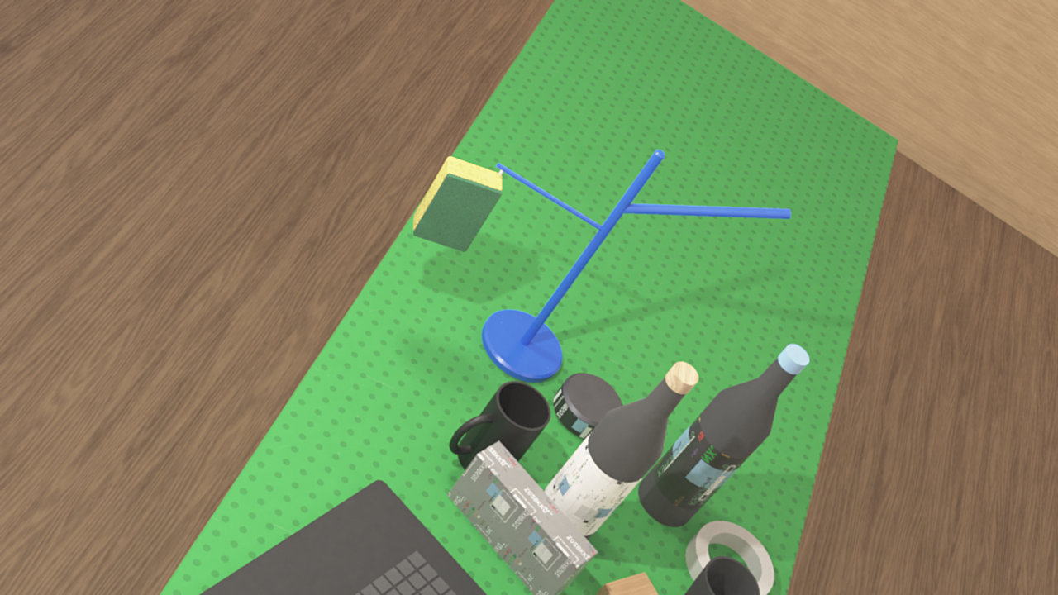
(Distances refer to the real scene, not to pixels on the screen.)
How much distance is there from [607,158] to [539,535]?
31.59 inches

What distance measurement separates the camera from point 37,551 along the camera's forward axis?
101.39 inches

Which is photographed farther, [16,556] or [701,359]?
[16,556]

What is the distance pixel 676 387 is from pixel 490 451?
0.783 feet

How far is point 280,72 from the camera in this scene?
3.628m

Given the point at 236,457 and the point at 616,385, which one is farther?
the point at 236,457

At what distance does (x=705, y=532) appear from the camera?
6.359 feet

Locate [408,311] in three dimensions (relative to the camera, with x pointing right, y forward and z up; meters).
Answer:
(-0.150, 1.988, -0.017)

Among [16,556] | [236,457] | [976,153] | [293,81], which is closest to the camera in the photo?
[16,556]

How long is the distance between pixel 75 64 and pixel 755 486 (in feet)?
6.320

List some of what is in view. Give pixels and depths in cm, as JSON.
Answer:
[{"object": "mug", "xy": [503, 423], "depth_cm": 179.5}, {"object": "bottle", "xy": [618, 454], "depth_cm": 172.0}]

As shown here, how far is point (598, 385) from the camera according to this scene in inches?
78.94

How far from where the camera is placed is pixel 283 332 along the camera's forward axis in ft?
10.242

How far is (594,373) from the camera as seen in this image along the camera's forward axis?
2.069 metres

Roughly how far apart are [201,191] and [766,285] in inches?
54.37

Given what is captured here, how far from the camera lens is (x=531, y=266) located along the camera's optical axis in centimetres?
215.1

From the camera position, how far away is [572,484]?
70.04 inches

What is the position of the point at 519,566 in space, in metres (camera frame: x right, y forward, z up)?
(-0.011, 1.785, -0.301)
